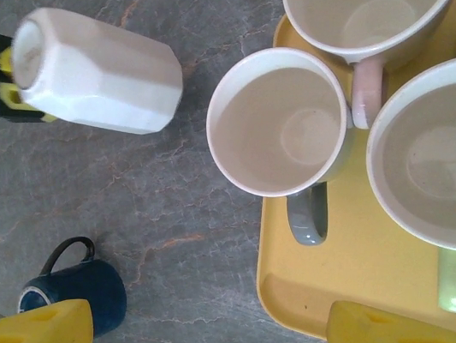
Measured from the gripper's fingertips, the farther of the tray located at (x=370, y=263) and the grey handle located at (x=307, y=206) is the tray.
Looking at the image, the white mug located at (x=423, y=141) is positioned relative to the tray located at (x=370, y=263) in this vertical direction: up.
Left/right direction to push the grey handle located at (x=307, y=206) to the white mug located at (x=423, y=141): right.
